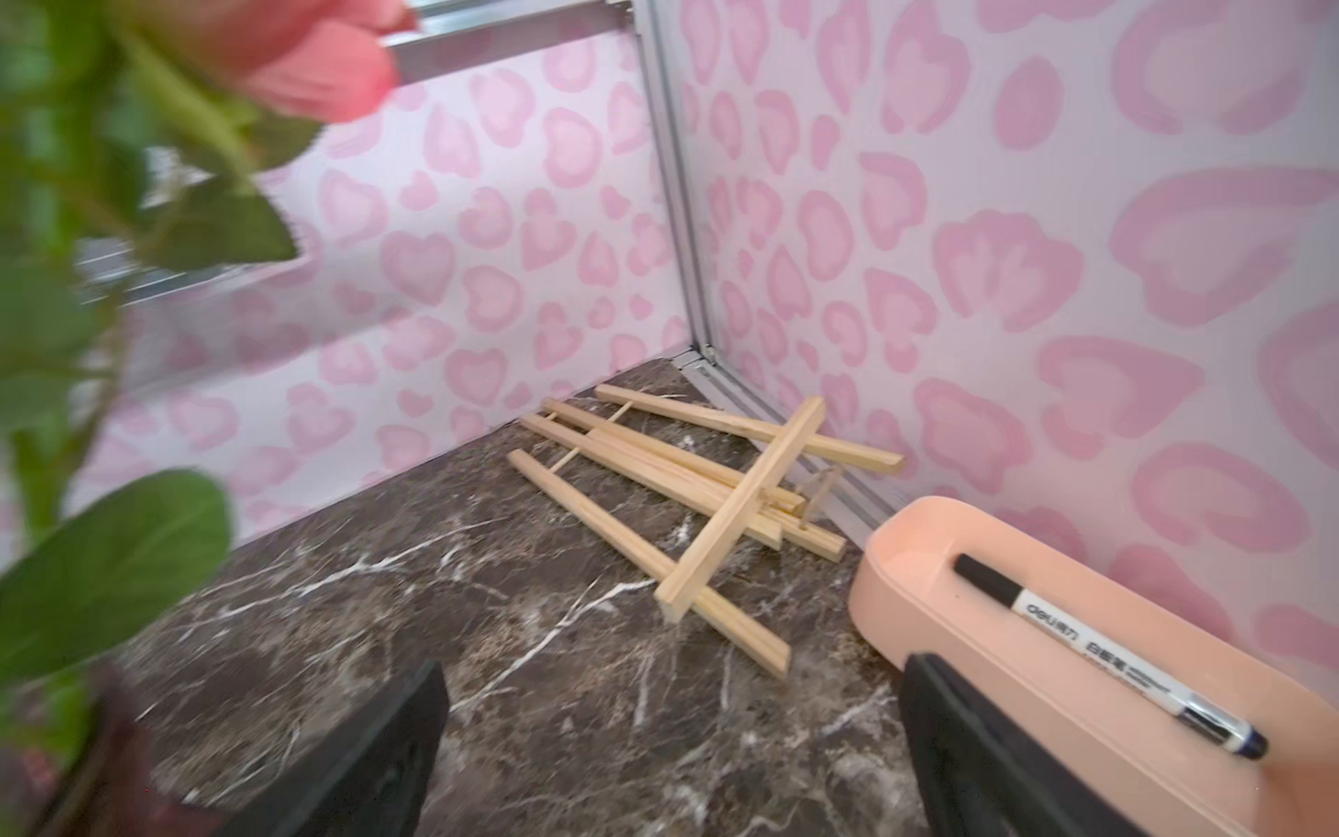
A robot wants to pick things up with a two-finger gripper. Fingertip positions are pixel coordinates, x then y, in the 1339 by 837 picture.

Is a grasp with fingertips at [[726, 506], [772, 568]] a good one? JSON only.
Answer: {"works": true}

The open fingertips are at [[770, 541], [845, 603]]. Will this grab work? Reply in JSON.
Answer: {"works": false, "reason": "finger_hits_object"}

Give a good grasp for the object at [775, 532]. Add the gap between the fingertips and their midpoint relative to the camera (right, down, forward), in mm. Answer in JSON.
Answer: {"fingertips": [[706, 517], [766, 572]], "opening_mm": 68, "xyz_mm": [52, 86, 353]}

